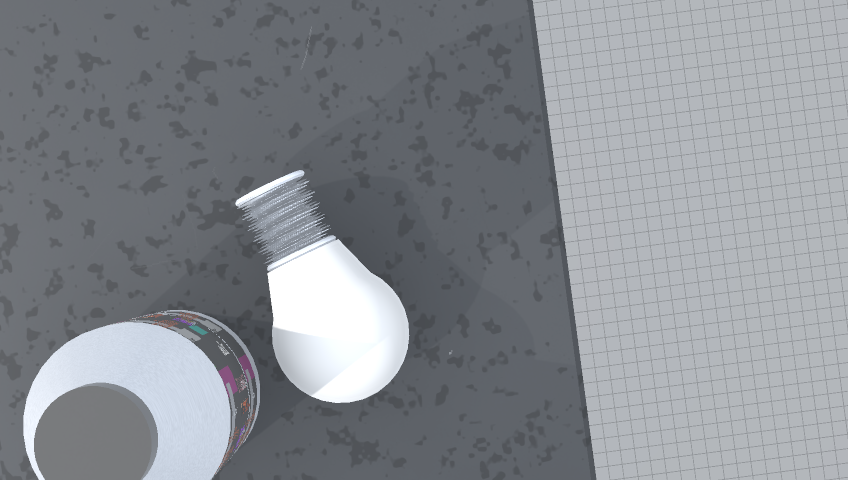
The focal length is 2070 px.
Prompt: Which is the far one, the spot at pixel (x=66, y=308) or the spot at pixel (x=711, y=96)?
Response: the spot at pixel (x=711, y=96)

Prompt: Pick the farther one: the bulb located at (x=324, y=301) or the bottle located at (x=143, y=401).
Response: the bulb

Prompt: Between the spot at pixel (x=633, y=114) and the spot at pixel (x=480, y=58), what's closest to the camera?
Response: the spot at pixel (x=480, y=58)

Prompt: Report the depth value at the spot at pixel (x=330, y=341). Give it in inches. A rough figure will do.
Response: about 26 inches

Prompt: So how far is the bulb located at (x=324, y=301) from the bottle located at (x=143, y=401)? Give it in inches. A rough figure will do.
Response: about 5 inches

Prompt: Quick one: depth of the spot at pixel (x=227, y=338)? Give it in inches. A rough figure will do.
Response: about 27 inches

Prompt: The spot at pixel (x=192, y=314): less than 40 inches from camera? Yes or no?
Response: yes

